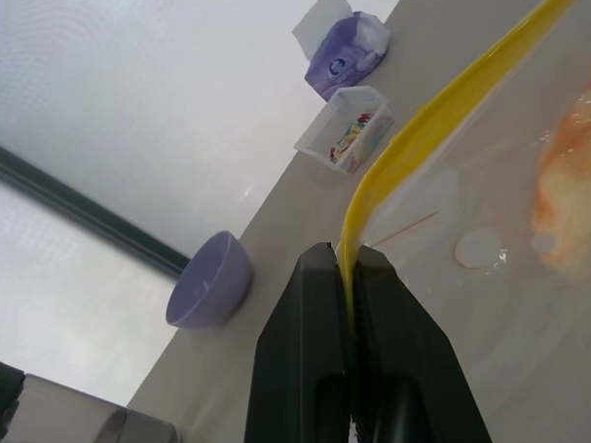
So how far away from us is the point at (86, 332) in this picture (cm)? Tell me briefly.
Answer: 77.1 centimetres.
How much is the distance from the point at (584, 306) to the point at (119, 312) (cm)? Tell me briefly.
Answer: Somewhere around 80.5 centimetres.
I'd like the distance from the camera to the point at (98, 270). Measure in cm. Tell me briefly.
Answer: The depth is 77.6 centimetres.
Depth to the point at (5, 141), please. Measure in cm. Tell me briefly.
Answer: 71.9 centimetres or so.
